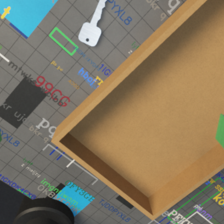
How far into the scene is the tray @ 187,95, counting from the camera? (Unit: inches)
Maybe 10.8 in.
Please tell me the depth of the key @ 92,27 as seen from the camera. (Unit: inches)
Close to 9.3 in.
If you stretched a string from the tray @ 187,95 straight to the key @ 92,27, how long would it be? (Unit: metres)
Roughly 0.144 m.
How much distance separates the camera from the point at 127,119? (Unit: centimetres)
Depth: 28.3 cm.
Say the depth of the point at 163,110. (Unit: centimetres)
I'd say 28.1 cm.
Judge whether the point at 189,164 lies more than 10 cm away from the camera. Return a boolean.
true
